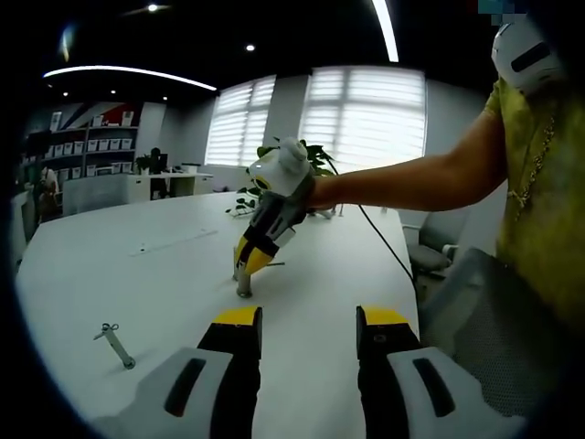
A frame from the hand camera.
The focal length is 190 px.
| point column 452, row 120 distance from viewpoint | 159 cm |
| sensor-to-point column 240, row 281 distance | 28 cm |
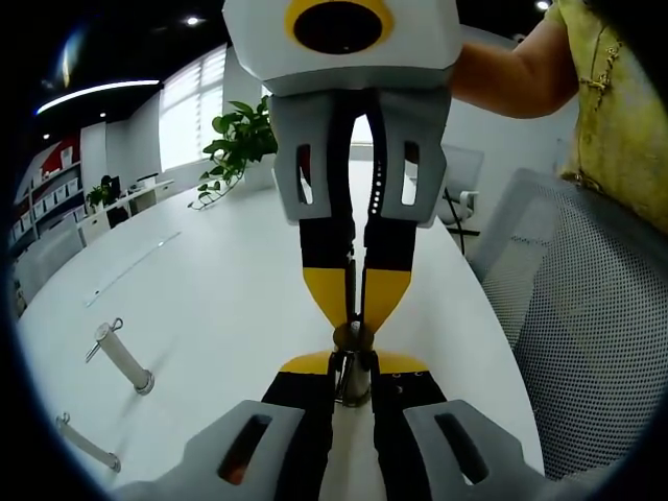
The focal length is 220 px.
| point column 395, row 213 distance from viewpoint | 9 cm |
| sensor-to-cotter pin located at column 355, row 336 distance | 10 cm |
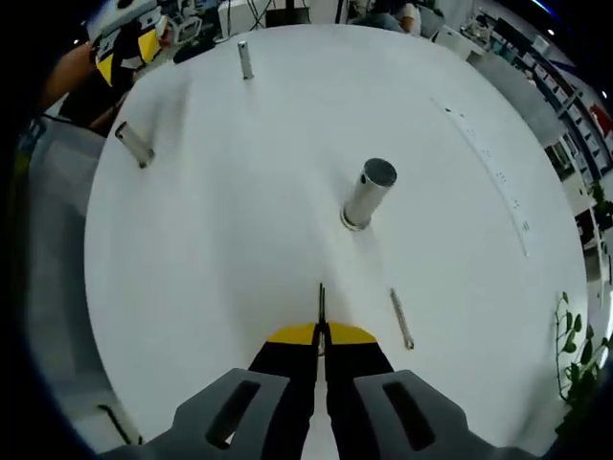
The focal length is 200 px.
| point column 385, row 215 distance from viewpoint | 17 cm |
| sensor-to-point column 392, row 356 distance | 13 cm |
